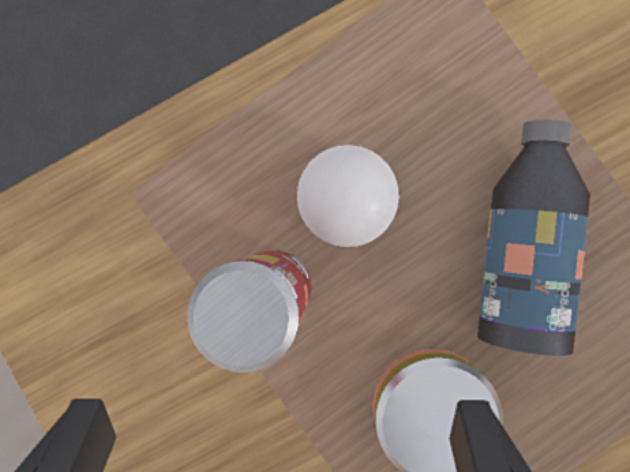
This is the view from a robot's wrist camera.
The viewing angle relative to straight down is 3°.
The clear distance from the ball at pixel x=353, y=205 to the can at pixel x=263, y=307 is 2 centimetres.
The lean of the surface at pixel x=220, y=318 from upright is 90°.
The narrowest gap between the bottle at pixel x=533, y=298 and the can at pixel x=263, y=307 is 12 centimetres.
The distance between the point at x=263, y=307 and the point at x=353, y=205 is 10 centimetres.
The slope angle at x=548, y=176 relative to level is 32°.
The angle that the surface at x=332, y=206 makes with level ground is 23°.
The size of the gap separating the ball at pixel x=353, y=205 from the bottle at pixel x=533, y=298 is 6 centimetres.
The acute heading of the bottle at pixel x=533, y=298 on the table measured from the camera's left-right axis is 84°.
